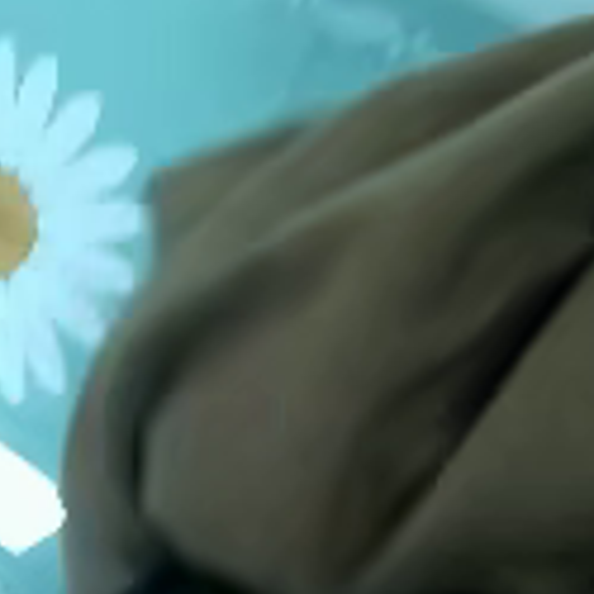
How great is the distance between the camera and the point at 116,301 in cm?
35.7

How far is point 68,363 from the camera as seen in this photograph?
368mm

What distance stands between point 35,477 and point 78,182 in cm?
10.4

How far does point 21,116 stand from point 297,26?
11.3 cm

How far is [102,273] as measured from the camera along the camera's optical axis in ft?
1.179

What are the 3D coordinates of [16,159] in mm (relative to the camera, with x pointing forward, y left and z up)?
(374, 95, 47)

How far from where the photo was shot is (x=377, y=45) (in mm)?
308

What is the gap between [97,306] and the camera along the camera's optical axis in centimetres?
36.1

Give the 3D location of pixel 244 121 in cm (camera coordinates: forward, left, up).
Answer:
(33.0, 1.6, 5.2)

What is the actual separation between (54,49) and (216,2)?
67 mm

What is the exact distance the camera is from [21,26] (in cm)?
37.0

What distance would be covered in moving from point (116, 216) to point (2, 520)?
121 mm

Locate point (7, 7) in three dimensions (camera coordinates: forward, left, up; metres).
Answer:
(0.373, 0.097, 0.097)

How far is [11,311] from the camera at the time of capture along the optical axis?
37.9cm

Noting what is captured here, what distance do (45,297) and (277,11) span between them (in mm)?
125

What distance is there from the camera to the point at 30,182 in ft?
1.220

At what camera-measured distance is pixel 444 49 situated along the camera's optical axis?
0.298 m

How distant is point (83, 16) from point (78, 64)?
15mm
